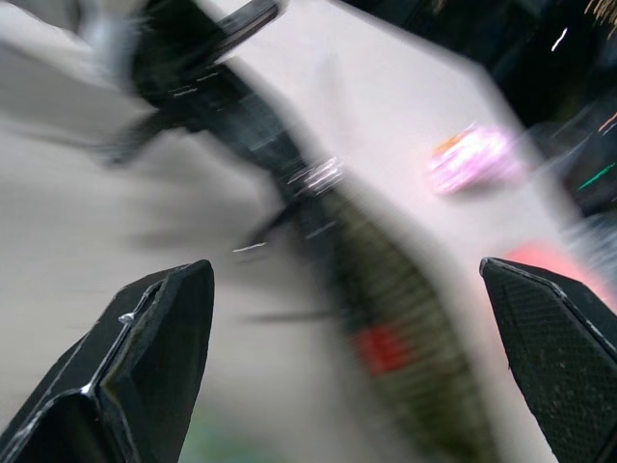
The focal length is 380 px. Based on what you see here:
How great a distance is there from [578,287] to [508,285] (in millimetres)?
16

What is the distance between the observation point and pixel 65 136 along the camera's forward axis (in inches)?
9.44

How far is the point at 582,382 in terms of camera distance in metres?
0.064

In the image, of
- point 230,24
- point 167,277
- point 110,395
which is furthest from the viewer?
point 230,24

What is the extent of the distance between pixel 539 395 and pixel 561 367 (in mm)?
11

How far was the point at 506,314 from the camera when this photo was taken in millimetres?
90

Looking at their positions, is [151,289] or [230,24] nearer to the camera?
[151,289]

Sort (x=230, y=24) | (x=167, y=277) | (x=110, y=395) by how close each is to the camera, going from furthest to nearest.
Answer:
(x=230, y=24) → (x=167, y=277) → (x=110, y=395)

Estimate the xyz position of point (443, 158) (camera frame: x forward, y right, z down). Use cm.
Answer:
(42.7, 15.6, -8.3)

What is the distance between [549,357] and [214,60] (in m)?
0.186

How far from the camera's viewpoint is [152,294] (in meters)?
0.073

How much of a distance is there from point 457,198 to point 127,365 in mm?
486

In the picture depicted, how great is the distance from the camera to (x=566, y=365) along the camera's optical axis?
68mm

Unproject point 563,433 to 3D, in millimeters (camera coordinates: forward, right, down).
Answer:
(70, 48, 38)

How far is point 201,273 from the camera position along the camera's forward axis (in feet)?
0.297

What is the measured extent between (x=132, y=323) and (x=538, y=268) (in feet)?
0.277

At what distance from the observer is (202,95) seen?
0.193 metres

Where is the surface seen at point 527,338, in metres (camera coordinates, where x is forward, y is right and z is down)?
(0.081, 0.048, 0.023)

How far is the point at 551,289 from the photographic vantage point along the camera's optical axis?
74 millimetres

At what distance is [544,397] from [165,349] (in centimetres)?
7.5

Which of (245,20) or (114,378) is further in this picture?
(245,20)

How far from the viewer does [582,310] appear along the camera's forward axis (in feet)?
0.222

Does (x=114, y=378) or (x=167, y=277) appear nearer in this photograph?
(x=114, y=378)
